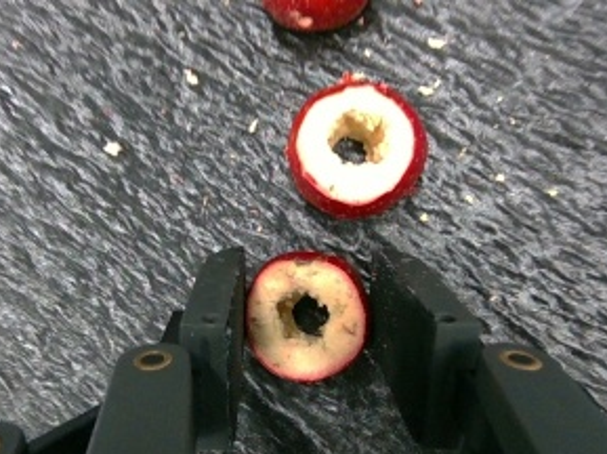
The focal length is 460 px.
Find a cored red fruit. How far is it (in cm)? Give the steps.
Position in the image: (299, 345)
Opposite edges: (306, 251), (306, 381)
Size in the image = 381 - 251 = 130 px
Actual size: about 2.4 cm
Distance = focal length * actual size / size in the image = 460 * 2.4 / 130 = 8.5 cm
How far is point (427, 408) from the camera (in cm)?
7.2
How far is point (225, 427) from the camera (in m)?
0.070
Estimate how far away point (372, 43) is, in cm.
11.5
